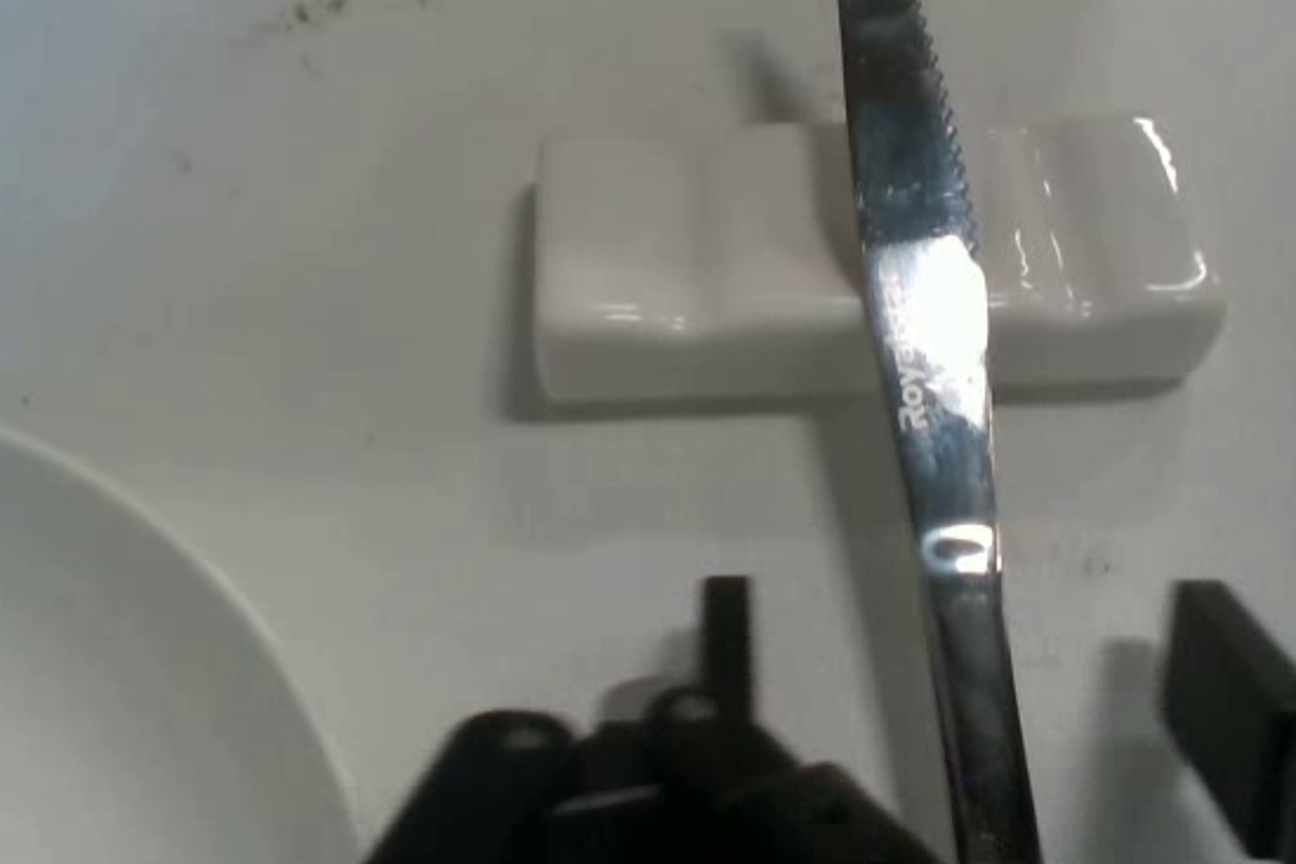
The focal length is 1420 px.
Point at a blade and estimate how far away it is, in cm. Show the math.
Pixel: (922, 278)
Endpoints: (882, 369), (983, 359)
Size in the image = √((983 − 882)² + (369 − 359)²) = 101 px
Real size ≈ 1.4 cm
Distance from the camera = focal length × real size / size in the image = 1420 × 1.4 / 101 = 19.7 cm
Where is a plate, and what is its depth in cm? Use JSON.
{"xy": [147, 811], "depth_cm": 17.6}
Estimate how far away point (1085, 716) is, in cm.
19.9
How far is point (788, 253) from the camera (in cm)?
20.8
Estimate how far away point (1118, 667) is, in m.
0.202
